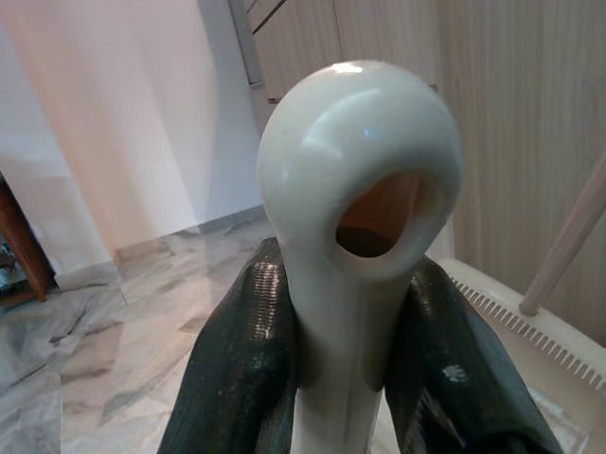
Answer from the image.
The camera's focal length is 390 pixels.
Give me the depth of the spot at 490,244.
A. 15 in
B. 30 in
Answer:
B
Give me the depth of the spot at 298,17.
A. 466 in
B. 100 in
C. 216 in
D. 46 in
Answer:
D
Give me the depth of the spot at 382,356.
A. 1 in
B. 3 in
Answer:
B
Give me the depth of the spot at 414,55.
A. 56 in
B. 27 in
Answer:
B
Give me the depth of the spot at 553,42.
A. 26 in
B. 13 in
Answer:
A
